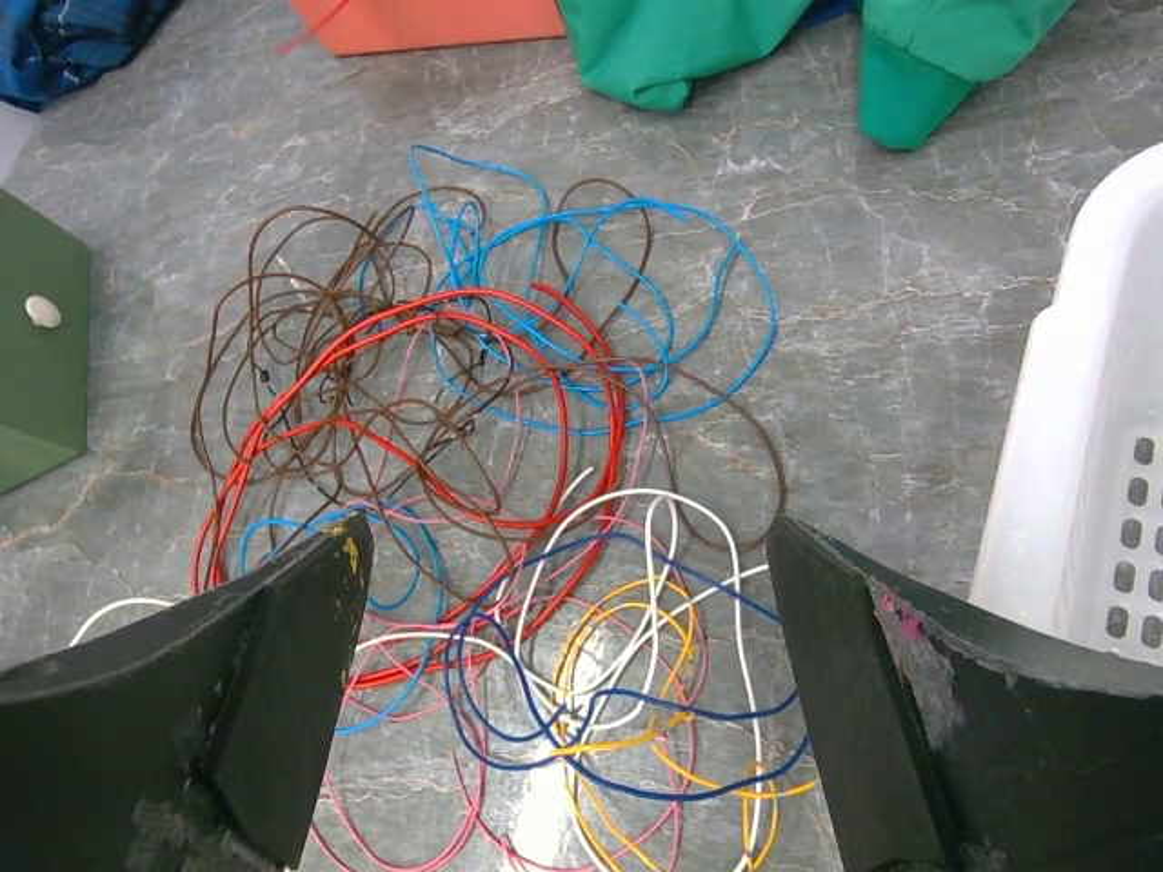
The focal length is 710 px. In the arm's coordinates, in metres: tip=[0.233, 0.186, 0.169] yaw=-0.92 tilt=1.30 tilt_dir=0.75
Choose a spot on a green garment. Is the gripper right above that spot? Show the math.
Green garment: pixel (931, 49)
Where the gripper would land: (703, 637)
Error right in the picture ≈ 0.123 m
Error up in the picture ≈ 0.222 m
Picture right, in the arm's axes = (cos(yaw), sin(yaw)) = (cos(-0.92), sin(-0.92)) = (0.606, -0.796)
Picture up, in the arm's axes = (-sin(yaw), cos(yaw)) = (0.796, 0.606)
Move = error right · picture right + error up · picture up = 0.123 · (0.606, -0.796) + 0.222 · (0.796, 0.606) = (0.251, 0.037) m
New position = tip + move = (0.233, 0.186) + (0.251, 0.037) = (0.484, 0.223) m
Distance to move = √(0.251² + 0.037²) = 0.254 m
Lined up (within 0.02 m)? 0.254 ≥ 0.02, so no
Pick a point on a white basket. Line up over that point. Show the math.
White basket: pixel (1076, 504)
Where the gripper would land: (703, 637)
Error right in the picture ≈ 0.110 m
Error up in the picture ≈ 0.011 m
Picture right, in the arm's axes = (cos(yaw), sin(yaw)) = (cos(-0.92), sin(-0.92)) = (0.606, -0.796)
Picture up, in the arm's axes = (-sin(yaw), cos(yaw)) = (0.796, 0.606)
Move = error right · picture right + error up · picture up = 0.110 · (0.606, -0.796) + 0.011 · (0.796, 0.606) = (0.075, -0.081) m
New position = tip + move = (0.233, 0.186) + (0.075, -0.081) = (0.308, 0.105) m
Distance to move = √(0.075² + (-0.081)²) = 0.110 m
Lined up before moving (within 0.02 m)? 0.110 ≥ 0.02, so no
